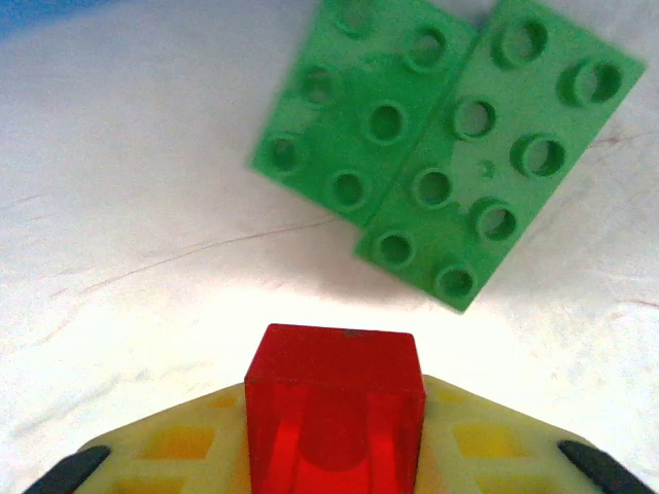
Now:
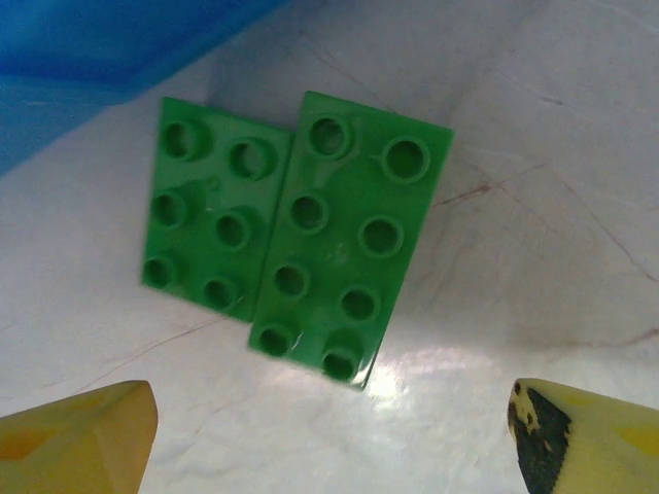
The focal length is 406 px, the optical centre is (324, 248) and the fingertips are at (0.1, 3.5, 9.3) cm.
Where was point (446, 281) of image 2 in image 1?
[546, 225]
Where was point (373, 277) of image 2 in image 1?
[519, 197]
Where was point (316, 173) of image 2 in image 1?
[497, 76]
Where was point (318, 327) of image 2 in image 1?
[447, 240]
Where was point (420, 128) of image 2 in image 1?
[616, 53]
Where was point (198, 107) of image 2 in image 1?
out of view
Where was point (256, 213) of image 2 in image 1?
[415, 108]
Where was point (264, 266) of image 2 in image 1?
[402, 167]
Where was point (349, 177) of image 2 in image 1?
[528, 88]
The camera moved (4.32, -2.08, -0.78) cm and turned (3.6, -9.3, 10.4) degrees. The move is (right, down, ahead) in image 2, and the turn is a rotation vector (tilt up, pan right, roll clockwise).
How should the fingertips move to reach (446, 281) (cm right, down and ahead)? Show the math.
In image 1: (546, 225)
Lens distortion: small
Corrected for the turn = (546, 225) rotated by (-3.6, 9.3, -10.4) degrees = (632, 199)
Disparity in x = 632 - 446 = 186 px
Pixels from centre = 632 - 324 = 308 px
Depth = (focal length · move right - pixels from centre · move ahead) / disparity = (406 · 4.32 - 308 · (-0.78)) / 186 = (1753.92 - (-240.24)) / 186 = 1994.16 / 186 = 10.7 cm
Right of the camera = (x - centre x) · depth / focal length = (446 - 324) · 10.7 / 406 = 3.2 cm
Down from the camera = (y - centre y) · depth / focal length = (281 - 248) · 10.7 / 406 = 0.9 cm
Offset = (right, down, depth) - fingertips = (3.2, 0.9, 10.7) - (0.1, 3.5, 9.3) = (3.1, -2.6, 1.4) cm
Between the fingers? no
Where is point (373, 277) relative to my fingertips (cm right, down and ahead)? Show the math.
In image 1: (519, 197)
Lens distortion: small
Corrected for the turn = (519, 197) rotated by (-3.6, 9.3, -10.4) degrees = (593, 175)
Disparity in x = 593 - 373 = 220 px
Pixels from centre = 593 - 324 = 269 px
Depth = (focal length · move right - pixels from centre · move ahead) / disparity = (406 · 4.32 - 269 · (-0.78)) / 220 = (1753.92 - (-209.82)) / 220 = 1963.74 / 220 = 8.9 cm
Right of the camera = (x - centre x) · depth / focal length = (373 - 324) · 8.9 / 406 = 1.1 cm
Down from the camera = (y - centre y) · depth / focal length = (277 - 248) · 8.9 / 406 = 0.6 cm
Offset = (right, down, depth) - fingertips = (1.1, 0.6, 8.9) - (0.1, 3.5, 9.3) = (1.0, -2.9, -0.4) cm
Between the fingers? no
